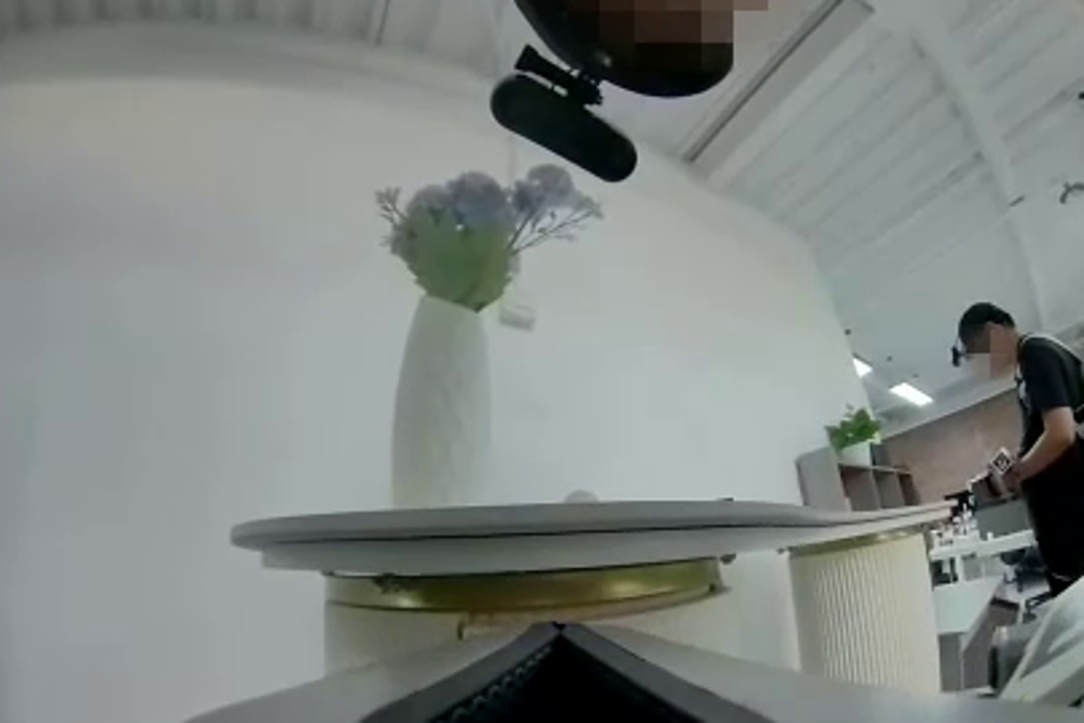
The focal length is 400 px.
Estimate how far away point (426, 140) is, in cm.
100.9
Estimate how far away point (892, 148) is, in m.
1.620
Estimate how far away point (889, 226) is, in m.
2.143
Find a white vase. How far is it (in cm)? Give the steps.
Location: (445, 429)
Endpoints: (394, 401), (491, 401)
Apparent span = 491 - 394 = 97 px
Physical span ≈ 6.9 cm
Distance from the camera = focal length × physical span / apparent span = 400 × 6.9 / 97 = 28.5 cm
